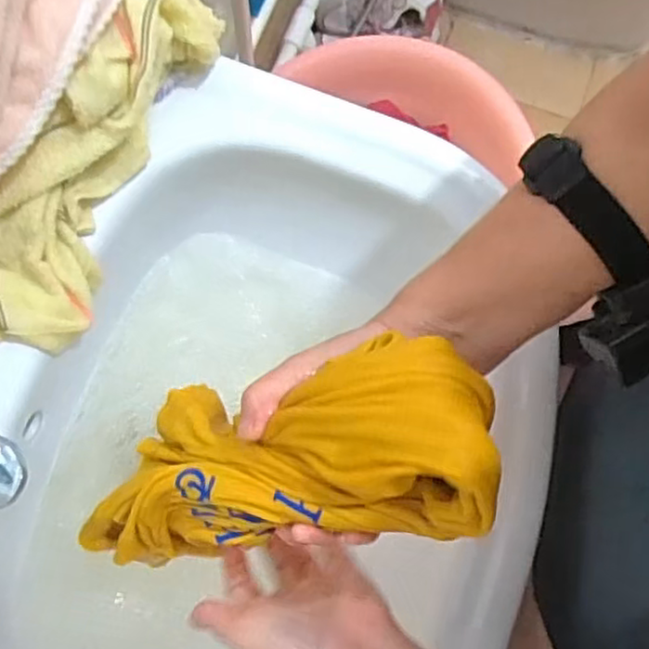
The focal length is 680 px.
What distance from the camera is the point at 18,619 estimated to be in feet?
1.528

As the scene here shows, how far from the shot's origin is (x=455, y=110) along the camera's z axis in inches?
35.80

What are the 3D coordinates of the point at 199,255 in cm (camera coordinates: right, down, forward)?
(-9.9, -5.4, 53.2)

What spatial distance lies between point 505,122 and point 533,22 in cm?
63.8

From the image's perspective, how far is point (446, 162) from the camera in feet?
1.552

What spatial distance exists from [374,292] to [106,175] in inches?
8.47

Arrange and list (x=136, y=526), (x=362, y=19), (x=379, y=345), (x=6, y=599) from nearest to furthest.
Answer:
1. (x=379, y=345)
2. (x=136, y=526)
3. (x=6, y=599)
4. (x=362, y=19)

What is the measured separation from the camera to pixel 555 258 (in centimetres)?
31.3

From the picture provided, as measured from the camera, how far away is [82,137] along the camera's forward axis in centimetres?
40.4

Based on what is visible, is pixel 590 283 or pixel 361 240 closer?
pixel 590 283

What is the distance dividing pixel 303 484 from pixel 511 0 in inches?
52.30

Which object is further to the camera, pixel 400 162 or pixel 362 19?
pixel 362 19

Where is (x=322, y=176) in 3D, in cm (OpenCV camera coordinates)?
(-0.1, -10.5, 48.5)

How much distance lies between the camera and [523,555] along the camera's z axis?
1.475 feet

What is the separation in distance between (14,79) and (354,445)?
27.1cm

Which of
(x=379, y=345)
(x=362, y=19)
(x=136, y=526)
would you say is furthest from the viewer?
(x=362, y=19)

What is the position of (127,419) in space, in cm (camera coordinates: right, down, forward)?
(-15.2, 7.3, 51.4)

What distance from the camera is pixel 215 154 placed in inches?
18.68

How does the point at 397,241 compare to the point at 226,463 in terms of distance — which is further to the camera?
the point at 397,241

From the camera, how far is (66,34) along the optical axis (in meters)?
0.370

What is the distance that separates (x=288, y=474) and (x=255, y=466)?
19 mm

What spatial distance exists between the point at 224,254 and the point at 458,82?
505 mm

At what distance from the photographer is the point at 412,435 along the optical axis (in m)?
0.267
